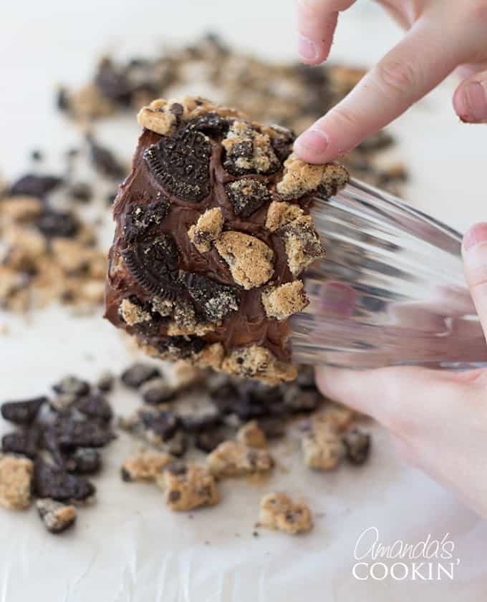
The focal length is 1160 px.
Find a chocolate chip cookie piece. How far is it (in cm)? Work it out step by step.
Location: (187, 487)
Endpoints: (156, 479), (219, 494)
Size in the image = sqrt((219 - 156)^2 + (494 - 479)^2) = 65 px
True size ≈ 2.5 cm
Distance from the camera = focal length * true size / size in the image = 1160 * 2.5 / 65 = 44.6 cm
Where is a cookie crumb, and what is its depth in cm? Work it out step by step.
Location: (310, 178)
Endpoints: (278, 182), (348, 177)
Size in the image = sqrt((348 - 278)^2 + (182 - 177)^2) = 70 px
True size ≈ 2.4 cm
Distance from the camera = focal length * true size / size in the image = 1160 * 2.4 / 70 = 39.8 cm
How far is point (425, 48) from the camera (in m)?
0.433
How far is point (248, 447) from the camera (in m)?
0.465
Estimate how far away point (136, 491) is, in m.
0.454
